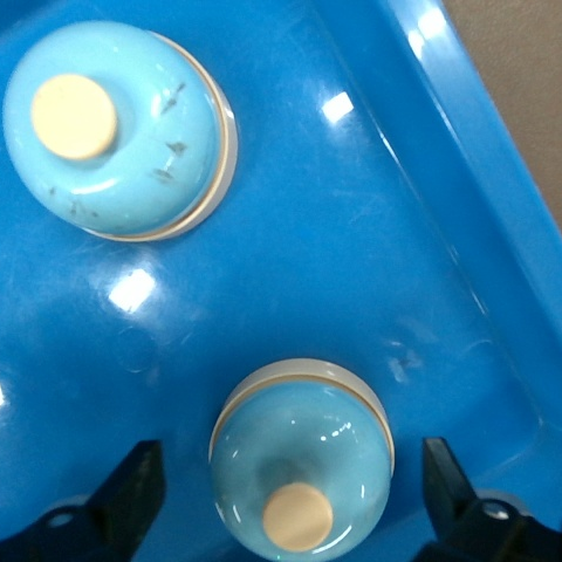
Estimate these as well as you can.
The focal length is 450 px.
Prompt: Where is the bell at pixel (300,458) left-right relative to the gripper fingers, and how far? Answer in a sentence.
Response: I need to move sideways to line up with the bell at pixel (300,458), and the move is 0.4 cm right.

